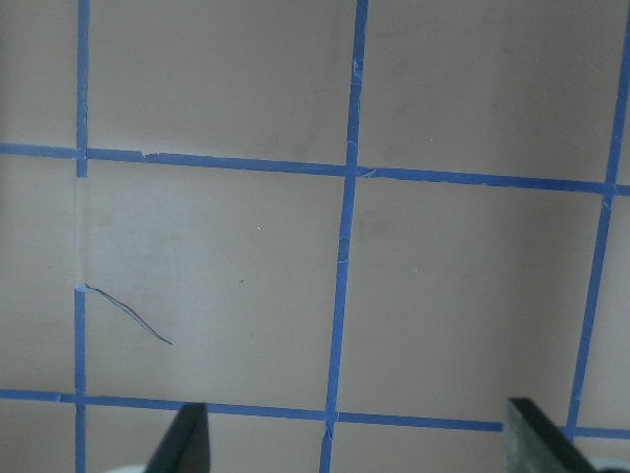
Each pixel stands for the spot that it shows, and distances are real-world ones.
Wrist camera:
Prompt: The point at (301,390) to the point at (509,358), how far?
Response: 0.204 meters

Prompt: Check whether the distance from the camera to the point at (72,206) is below 0.85 meters. (yes/no)
Response: Yes

Prompt: Please report the distance between the lens and the point at (346,442).
Response: 0.484 meters

Prompt: Give me the range from the camera to the point at (301,390).
Response: 0.476 meters

Prompt: What depth would a depth sensor at the camera report for the point at (537,402)?
Response: 0.474 meters

Prompt: I need the actual distance from the point at (366,25) to the point at (346,442), not the on-screen one.
Response: 0.396 meters

Prompt: distance camera the point at (366,25)
Response: 0.423 meters

Prompt: Estimate depth: the point at (220,260).
Response: 0.458 meters

